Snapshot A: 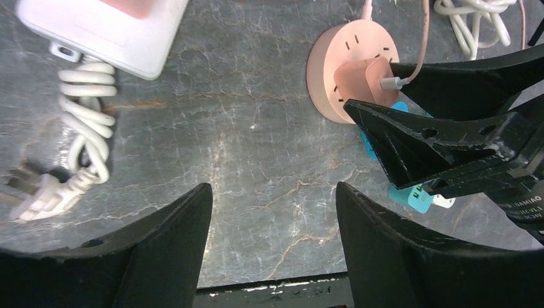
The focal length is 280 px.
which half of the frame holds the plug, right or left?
Left
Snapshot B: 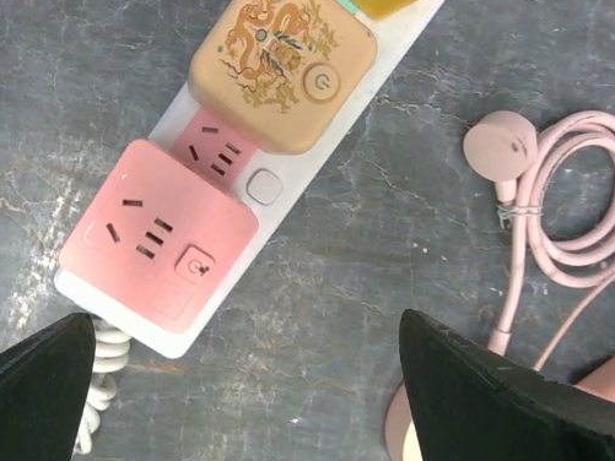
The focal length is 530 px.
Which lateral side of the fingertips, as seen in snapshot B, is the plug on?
Left
